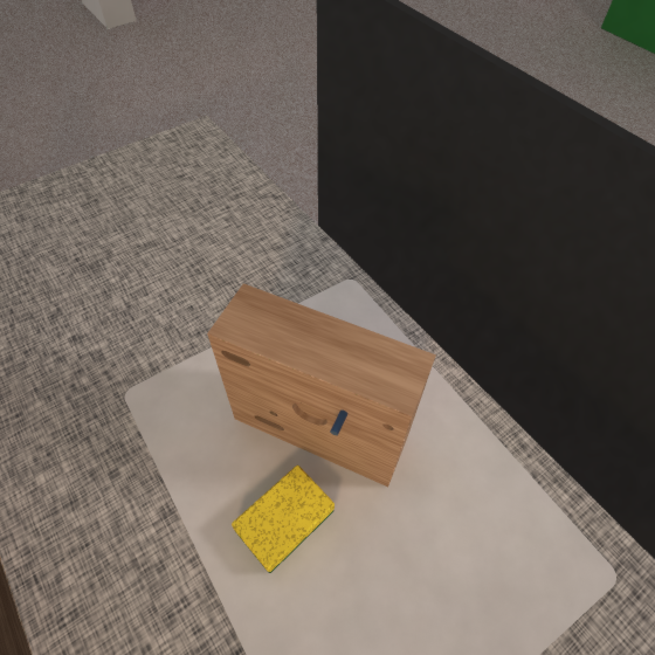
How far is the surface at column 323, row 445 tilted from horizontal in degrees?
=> 90
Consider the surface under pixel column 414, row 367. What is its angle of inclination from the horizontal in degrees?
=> 0
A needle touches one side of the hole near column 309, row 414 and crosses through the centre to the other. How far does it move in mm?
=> 41
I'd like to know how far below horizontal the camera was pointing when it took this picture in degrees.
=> 55
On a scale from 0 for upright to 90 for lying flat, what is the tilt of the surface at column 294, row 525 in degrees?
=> 90
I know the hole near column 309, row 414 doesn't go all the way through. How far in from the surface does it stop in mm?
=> 8
